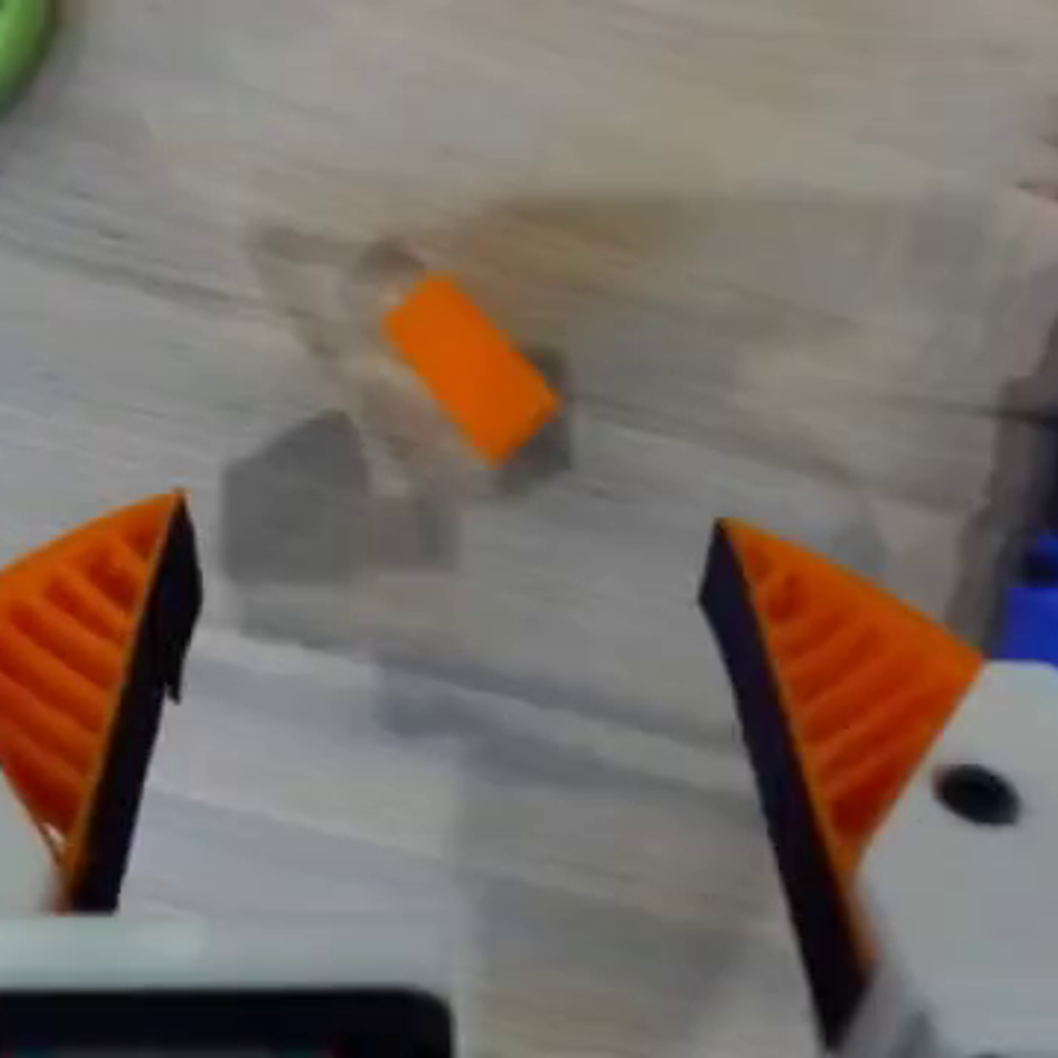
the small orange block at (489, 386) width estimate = 21 millimeters.
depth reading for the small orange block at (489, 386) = 237 millimeters.
